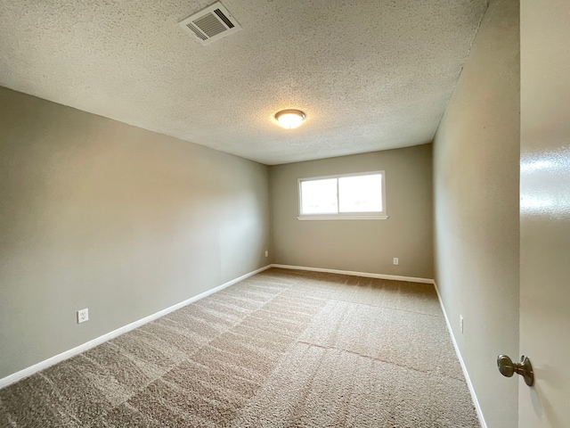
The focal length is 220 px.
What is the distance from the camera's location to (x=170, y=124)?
99.7 inches

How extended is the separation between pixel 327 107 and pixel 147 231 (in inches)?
96.4

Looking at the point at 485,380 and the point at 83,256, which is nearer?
the point at 485,380

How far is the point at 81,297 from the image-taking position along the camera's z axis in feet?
6.86

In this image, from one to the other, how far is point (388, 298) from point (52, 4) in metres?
3.89

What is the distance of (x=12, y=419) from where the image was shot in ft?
4.53

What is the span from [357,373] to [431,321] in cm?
127

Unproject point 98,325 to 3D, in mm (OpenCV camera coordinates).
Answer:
(-1836, 1100, 2184)

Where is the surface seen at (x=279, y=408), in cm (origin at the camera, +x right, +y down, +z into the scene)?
(-4, 123, 140)

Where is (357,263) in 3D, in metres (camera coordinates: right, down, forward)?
(1.35, 0.92, 4.12)

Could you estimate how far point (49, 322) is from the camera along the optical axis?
6.23 ft

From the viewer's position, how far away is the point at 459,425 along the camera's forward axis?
49.8 inches

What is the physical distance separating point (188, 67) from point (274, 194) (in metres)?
3.43

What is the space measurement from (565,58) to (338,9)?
41.9 inches

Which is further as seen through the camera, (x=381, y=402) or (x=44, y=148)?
(x=44, y=148)

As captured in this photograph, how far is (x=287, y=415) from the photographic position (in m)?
1.35

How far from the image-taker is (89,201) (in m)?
2.16

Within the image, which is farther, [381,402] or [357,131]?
[357,131]

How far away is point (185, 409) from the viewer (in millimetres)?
1413

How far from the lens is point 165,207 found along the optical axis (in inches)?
112

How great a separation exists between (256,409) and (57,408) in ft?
4.28

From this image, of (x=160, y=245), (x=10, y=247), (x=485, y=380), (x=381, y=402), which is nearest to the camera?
(x=485, y=380)

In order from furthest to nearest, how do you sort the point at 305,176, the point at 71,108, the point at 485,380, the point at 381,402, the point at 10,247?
the point at 305,176 > the point at 71,108 > the point at 10,247 > the point at 381,402 > the point at 485,380
